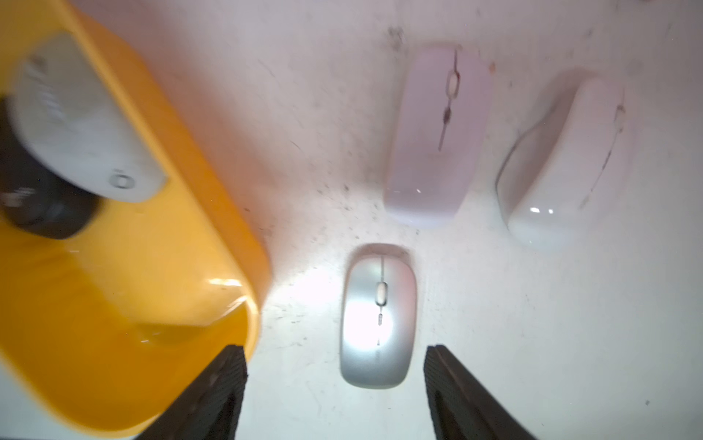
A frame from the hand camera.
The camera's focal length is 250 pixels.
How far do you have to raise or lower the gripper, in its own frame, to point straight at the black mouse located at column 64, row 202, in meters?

up by 0.021

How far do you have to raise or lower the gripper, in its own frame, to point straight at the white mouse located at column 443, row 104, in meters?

up by 0.078

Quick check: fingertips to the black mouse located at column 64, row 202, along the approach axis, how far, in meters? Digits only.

0.095

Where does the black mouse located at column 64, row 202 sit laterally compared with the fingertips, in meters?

left by 0.195

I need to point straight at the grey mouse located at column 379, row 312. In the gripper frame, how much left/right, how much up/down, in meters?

right by 0.030, then down by 0.062

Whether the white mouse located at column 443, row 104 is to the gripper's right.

Yes.

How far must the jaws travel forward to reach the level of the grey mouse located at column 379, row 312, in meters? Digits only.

0.082

